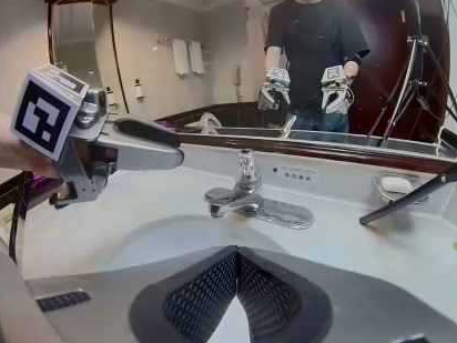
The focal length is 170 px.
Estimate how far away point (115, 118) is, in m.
0.188
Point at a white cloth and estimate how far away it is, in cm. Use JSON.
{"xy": [179, 46], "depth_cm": 144.3}
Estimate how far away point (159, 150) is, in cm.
17.9
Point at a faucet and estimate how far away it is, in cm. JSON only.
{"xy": [243, 200], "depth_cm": 30.9}
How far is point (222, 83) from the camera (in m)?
1.945
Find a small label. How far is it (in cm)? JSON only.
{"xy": [300, 175], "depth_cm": 38.5}
